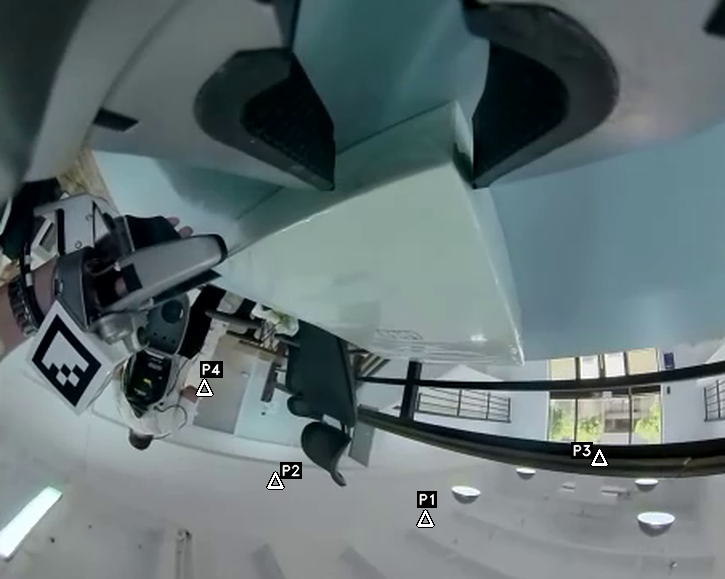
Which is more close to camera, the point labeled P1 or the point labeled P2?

The point labeled P2

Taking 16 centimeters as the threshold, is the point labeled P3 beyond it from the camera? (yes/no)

Yes

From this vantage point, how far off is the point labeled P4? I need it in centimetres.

451 centimeters

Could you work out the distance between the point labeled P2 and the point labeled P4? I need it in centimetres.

258 centimeters

